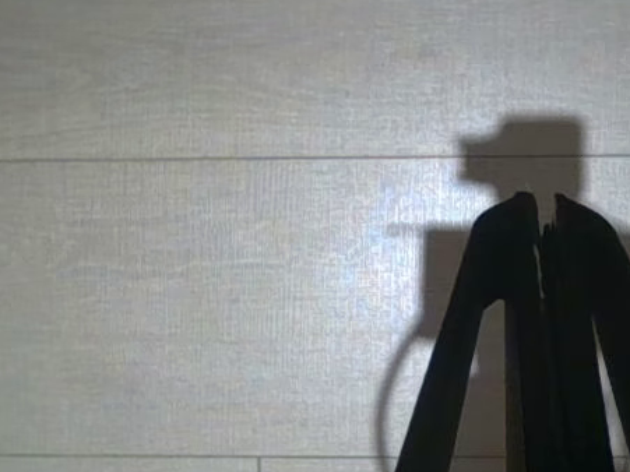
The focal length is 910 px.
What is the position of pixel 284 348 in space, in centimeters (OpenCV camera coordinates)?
(-1.7, 7.5, 61.2)

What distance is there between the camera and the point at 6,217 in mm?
648

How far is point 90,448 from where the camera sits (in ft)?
2.09

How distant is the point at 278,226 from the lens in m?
0.61

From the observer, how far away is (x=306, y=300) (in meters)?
0.61

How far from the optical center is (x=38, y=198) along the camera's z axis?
643 mm

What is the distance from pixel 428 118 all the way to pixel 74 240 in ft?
0.82

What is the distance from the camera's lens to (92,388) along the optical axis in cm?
63.7

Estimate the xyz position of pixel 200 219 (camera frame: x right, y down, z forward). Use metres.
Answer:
(-0.071, -0.010, 0.623)

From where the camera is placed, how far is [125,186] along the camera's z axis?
2.073ft

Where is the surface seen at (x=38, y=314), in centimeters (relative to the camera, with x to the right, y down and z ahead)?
(-18.0, 5.3, 64.4)

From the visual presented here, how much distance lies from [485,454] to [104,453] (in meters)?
0.26

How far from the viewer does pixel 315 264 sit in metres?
0.61

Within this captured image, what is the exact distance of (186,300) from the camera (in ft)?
2.05
